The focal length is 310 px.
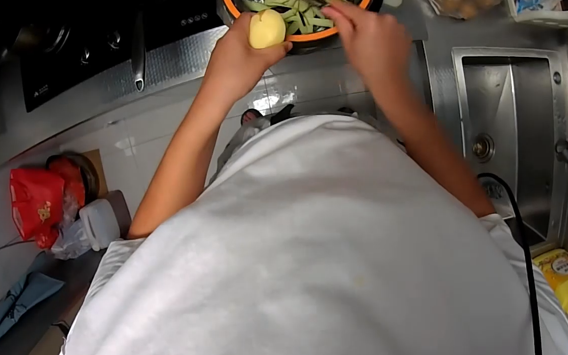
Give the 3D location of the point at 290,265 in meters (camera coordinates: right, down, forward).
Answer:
(0.005, 0.067, 0.231)

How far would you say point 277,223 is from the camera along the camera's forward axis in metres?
0.263

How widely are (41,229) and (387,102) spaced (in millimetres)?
1557

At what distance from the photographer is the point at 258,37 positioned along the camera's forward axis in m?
0.374

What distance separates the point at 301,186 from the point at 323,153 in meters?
0.082

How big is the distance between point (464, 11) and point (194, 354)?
0.852m

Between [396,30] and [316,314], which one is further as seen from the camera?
[396,30]

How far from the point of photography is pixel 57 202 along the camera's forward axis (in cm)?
123.4

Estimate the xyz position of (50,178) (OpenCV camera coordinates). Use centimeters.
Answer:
(-117.2, -2.5, 123.3)

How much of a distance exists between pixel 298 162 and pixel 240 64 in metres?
0.138

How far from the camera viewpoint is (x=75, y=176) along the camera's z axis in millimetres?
1323

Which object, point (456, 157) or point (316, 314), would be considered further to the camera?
point (456, 157)

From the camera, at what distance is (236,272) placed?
22.9 cm

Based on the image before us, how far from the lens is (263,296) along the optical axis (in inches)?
8.38

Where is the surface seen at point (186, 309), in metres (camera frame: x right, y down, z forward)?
(-0.074, 0.096, 0.208)

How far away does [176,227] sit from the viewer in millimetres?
264

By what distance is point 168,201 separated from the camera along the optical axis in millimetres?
378

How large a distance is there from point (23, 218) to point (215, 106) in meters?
1.323

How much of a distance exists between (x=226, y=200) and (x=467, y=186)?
1.006ft

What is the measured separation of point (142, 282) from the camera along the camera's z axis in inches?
8.93
